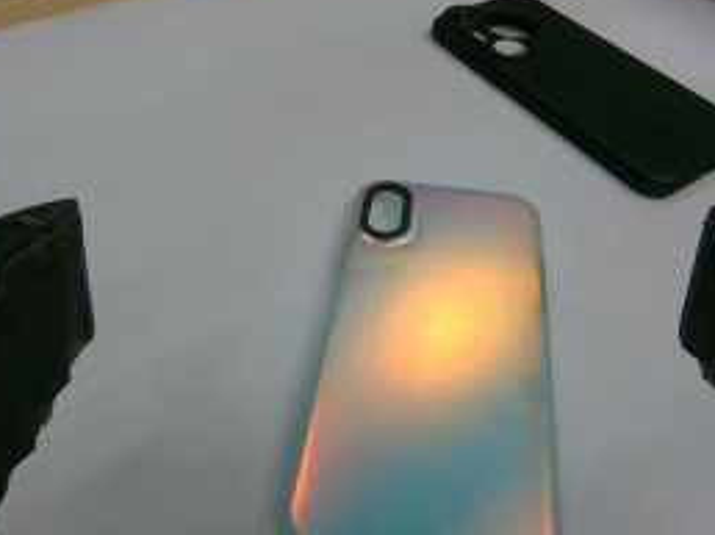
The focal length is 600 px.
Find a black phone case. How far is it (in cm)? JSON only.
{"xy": [641, 126], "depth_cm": 28.4}
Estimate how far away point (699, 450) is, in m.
0.186
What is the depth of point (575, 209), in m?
0.258
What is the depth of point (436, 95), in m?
0.312
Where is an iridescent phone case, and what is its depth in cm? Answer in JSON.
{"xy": [430, 431], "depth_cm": 18.0}
